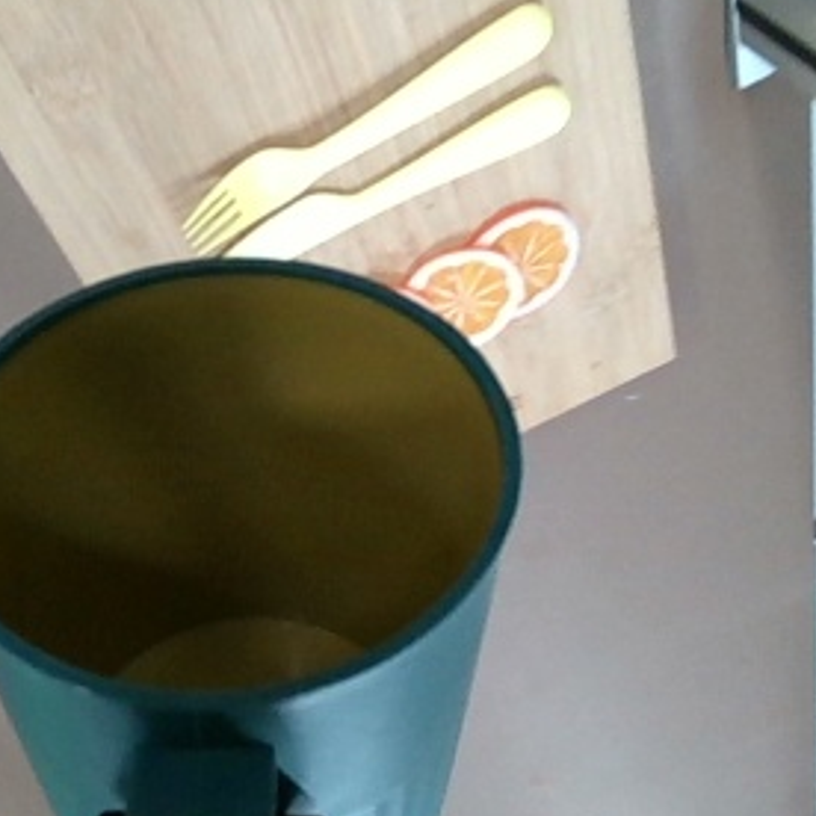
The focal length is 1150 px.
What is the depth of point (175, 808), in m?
0.138
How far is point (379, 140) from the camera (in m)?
0.442
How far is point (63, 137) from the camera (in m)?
0.412
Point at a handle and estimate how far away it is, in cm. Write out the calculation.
Pixel: (515, 36)
Opposite edges: (319, 156), (550, 17)
Size in the image = √((550 − 319)² + (156 − 17)²) = 270 px
True size ≈ 10.0 cm
Depth = focal length × true size / size in the image = 1150 × 10.0 / 270 = 42.6 cm
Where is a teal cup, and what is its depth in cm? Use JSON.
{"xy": [220, 492], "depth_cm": 21.9}
